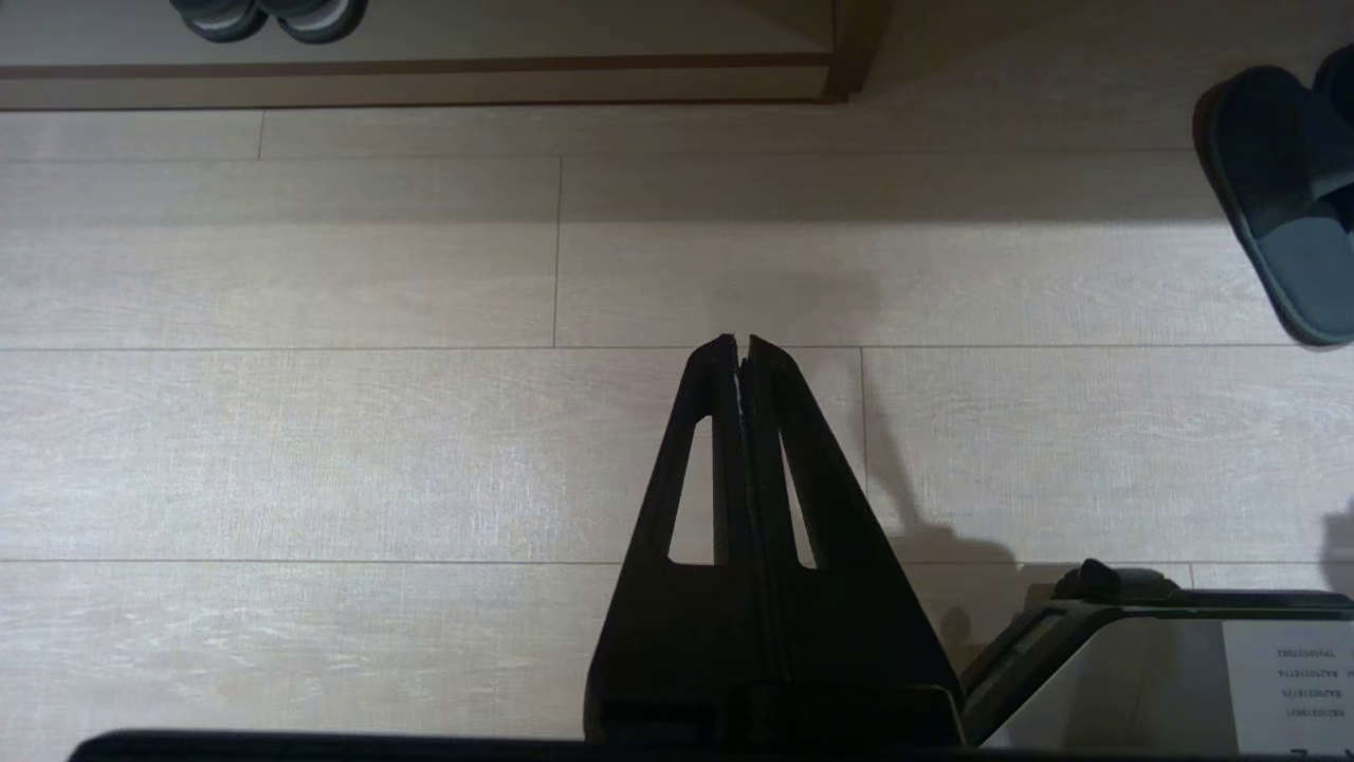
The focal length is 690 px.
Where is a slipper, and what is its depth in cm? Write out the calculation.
Position in the image: (1276, 155)
Edges: (1277, 69), (1277, 310)
Size in the image = 310 - 69 = 241 px
Physical size ≈ 22.8 cm
Depth = focal length * physical size / size in the image = 690 * 22.8 / 241 = 65.3 cm
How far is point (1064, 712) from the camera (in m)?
0.357
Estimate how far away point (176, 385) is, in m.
0.651
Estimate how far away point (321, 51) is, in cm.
62.6
